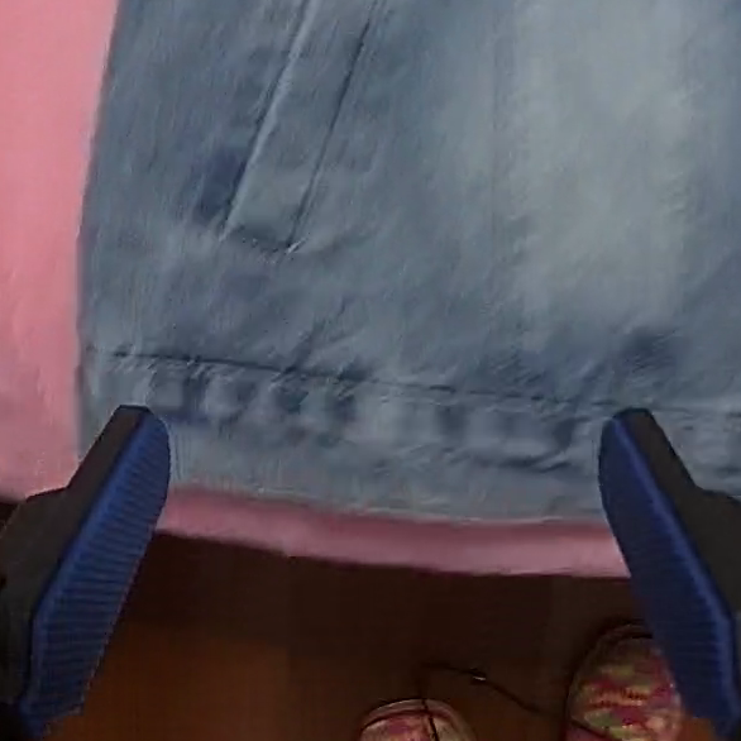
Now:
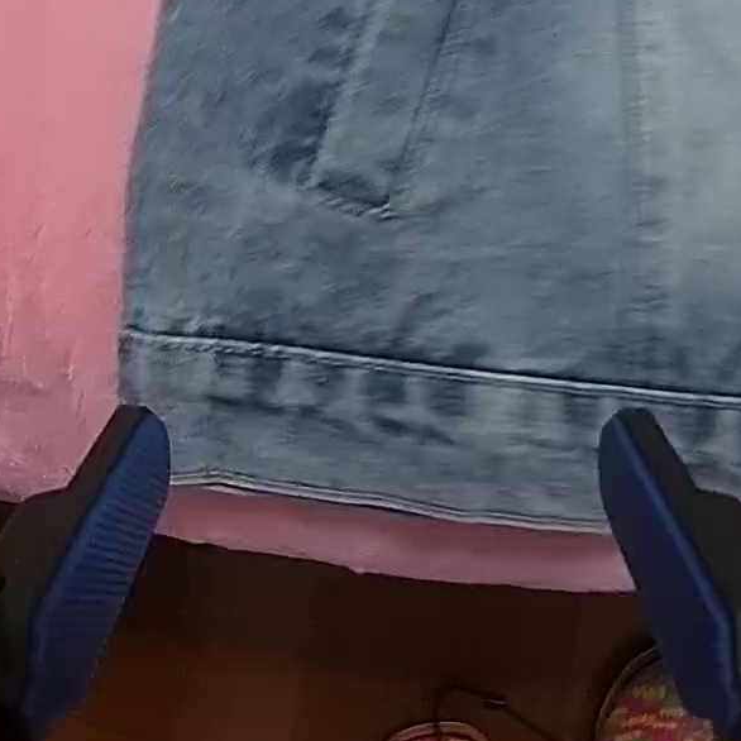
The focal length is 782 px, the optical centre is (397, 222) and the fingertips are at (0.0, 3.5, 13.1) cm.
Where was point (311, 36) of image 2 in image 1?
[229, 101]
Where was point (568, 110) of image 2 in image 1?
[450, 159]
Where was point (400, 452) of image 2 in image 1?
[304, 454]
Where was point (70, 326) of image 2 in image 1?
[37, 351]
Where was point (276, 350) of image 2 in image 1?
[203, 369]
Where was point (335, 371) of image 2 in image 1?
[250, 386]
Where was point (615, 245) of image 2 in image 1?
[487, 278]
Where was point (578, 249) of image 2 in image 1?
[453, 282]
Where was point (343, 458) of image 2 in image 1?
[259, 458]
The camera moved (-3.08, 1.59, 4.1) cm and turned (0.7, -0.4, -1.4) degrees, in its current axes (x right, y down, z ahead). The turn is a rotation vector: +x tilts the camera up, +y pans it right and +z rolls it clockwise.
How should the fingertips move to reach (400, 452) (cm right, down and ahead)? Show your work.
Same point in image 1: (304, 454)
Lens distortion: small
Without the rotation = (304, 454) rotated by (-0.7, 0.4, 1.4) degrees = (303, 462)
Disparity in x = 303 - 400 = -97 px
Pixels from centre = 303 - 397 = -94 px
Depth = (focal length · move right - pixels from centre · move ahead) / disparity = (782 · (-3.08) - (-94) · 4.1) / (-97) = (-2408.56 - (-385.4)) / (-97) = -2023.16 / (-97) = 20.9 cm
Right of the camera ≈ 0.1 cm
Down from the camera ≈ 6.3 cm
From the fingertips = (right, down, depth) - fingertips = (0.1, 6.3, 20.9) - (0.0, 3.5, 13.1) = (0.1, 2.8, 7.8) cm
Between the fingers? no
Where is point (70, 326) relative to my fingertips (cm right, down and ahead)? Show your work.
Same point in image 1: (37, 351)
Lens distortion: too large to triangulate
Depth by eye ≈ 21.3 cm
Right of the camera ≈ -9.6 cm
Down from the camera ≈ 3.1 cm
From the fingertips = (right, down, depth) - fingertips = (-9.6, 3.1, 21.3) - (0.0, 3.5, 13.1) = (-9.6, -0.4, 8.2) cm
Between the fingers? no
